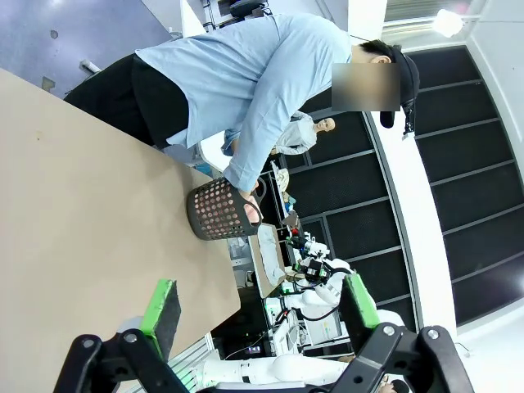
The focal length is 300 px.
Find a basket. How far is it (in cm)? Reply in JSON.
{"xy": [217, 216], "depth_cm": 93.8}
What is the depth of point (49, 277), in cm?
38.9
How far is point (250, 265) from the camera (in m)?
2.150
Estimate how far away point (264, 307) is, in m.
2.108
